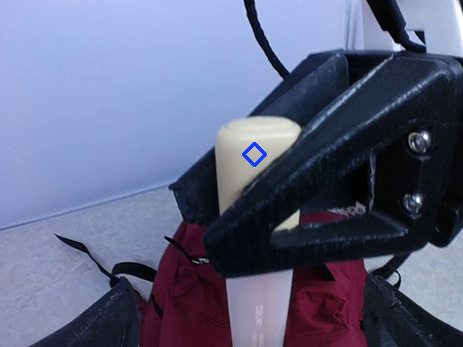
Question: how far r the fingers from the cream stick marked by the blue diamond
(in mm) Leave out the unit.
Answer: 60

